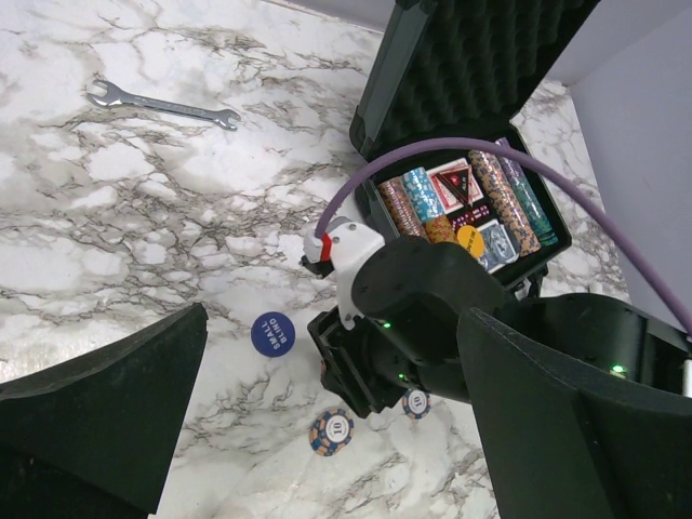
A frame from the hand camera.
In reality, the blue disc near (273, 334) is 4.6 cm wide.
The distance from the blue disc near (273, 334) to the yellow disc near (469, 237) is 30.3 cm.
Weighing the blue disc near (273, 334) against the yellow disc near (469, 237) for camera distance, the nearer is the blue disc.
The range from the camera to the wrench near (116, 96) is 43.3 cm.
